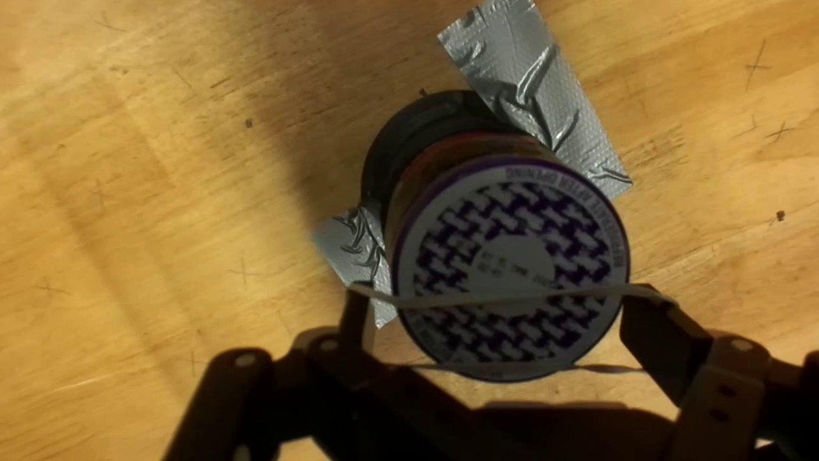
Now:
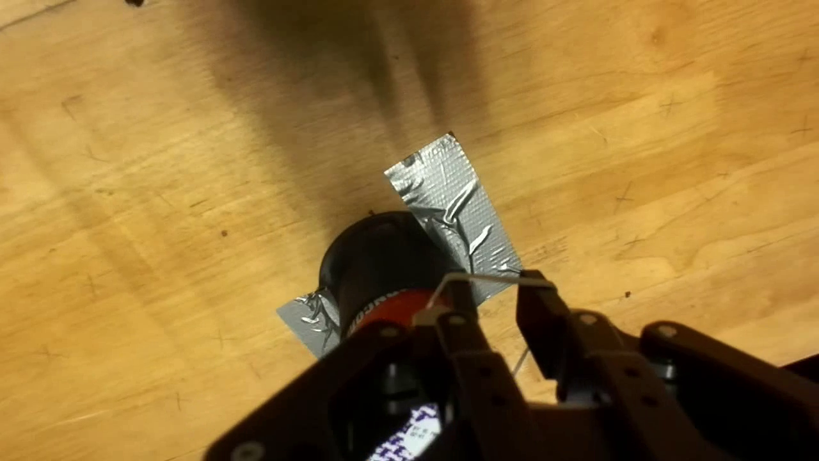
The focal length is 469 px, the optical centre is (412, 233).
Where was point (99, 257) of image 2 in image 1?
[110, 156]
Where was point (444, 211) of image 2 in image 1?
[515, 88]
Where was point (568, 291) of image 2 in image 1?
[693, 209]
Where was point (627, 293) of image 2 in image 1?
[779, 214]
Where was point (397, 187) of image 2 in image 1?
[453, 56]
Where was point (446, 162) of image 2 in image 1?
[514, 20]
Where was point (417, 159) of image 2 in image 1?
[477, 16]
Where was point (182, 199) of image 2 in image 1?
[202, 78]
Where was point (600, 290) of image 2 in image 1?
[740, 208]
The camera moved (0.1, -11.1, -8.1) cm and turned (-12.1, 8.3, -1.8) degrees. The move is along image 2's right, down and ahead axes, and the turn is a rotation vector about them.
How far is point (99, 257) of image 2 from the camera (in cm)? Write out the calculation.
Match in image 1: (110, 156)
Lens distortion: small
Without the rotation = (110, 156) rotated by (12.1, -8.3, 1.8) degrees = (-18, 20)
Shift in y = 20 - 257 = -237 px
Pixels from centre = 20 - 233 = -213 px
Depth = (focal length * move down - pixels from centre * move ahead) / shift = (469 * (-11.1) - (-213) * (-8.1)) / (-237) = (-5205.9 - 1725.3) / (-237) = -6931.2 / (-237) = 29.2 cm
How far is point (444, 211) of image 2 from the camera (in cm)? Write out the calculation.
Match in image 1: (515, 88)
Lens distortion: small
Without the rotation = (515, 88) rotated by (12.1, -8.3, 1.8) degrees = (458, -23)
Shift in y = -23 - 211 = -234 px
Pixels from centre = -23 - 233 = -256 px
Depth = (focal length * move down - pixels from centre * move ahead) / shift = (469 * (-11.1) - (-256) * (-8.1)) / (-234) = (-5205.9 - 2073.6) / (-234) = -7279.5 / (-234) = 31.1 cm
